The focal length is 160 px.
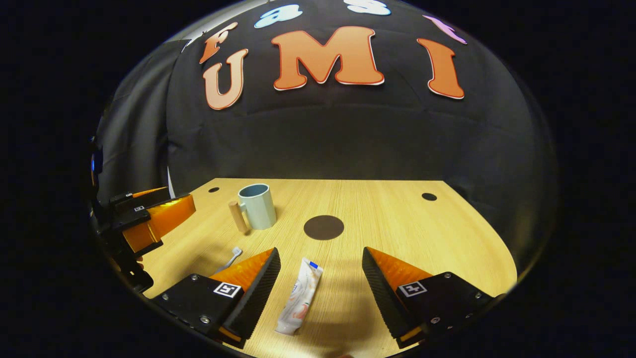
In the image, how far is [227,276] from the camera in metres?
0.081

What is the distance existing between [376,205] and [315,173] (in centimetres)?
28.5

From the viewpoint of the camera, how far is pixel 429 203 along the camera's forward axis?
0.380 m

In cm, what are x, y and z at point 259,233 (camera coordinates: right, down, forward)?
(-14.0, 13.0, 33.3)

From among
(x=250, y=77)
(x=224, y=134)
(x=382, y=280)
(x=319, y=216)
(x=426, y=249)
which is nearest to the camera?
(x=382, y=280)

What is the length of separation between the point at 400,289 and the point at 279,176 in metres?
0.633

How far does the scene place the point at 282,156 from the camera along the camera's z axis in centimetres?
59.4

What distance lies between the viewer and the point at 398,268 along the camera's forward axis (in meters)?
0.093

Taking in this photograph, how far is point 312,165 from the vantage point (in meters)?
0.592

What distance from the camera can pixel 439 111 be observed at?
351 mm

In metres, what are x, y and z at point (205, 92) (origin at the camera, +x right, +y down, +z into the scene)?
(-0.547, -0.495, 0.478)

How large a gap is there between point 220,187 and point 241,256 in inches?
18.50

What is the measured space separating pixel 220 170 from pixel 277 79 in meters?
0.584

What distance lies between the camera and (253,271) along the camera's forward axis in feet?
0.312

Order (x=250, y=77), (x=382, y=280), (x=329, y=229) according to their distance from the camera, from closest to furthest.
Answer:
1. (x=382, y=280)
2. (x=329, y=229)
3. (x=250, y=77)

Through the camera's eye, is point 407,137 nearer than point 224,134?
Yes

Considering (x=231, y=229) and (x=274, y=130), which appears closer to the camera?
(x=231, y=229)

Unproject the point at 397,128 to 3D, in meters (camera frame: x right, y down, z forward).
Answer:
(0.249, -0.203, 0.438)

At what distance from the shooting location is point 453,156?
427 millimetres

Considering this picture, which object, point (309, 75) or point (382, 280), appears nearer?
point (382, 280)

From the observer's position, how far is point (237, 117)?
1.738 feet

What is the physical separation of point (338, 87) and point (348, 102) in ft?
0.210

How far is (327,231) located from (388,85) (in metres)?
0.492
